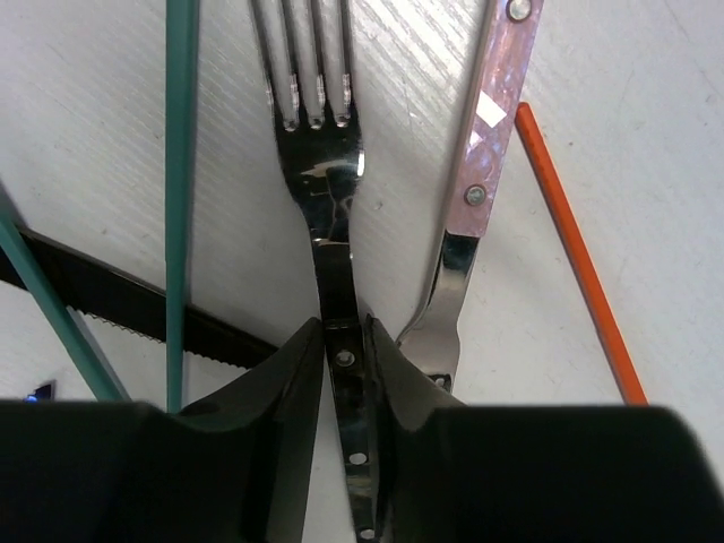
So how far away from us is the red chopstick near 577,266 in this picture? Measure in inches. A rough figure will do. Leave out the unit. 6
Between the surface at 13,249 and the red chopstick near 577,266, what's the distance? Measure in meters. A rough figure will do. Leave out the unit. 0.17
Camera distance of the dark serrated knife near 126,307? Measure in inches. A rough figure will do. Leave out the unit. 6
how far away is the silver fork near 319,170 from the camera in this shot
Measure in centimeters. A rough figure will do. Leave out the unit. 12
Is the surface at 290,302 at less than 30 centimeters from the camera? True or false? true
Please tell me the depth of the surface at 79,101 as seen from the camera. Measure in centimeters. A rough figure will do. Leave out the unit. 12
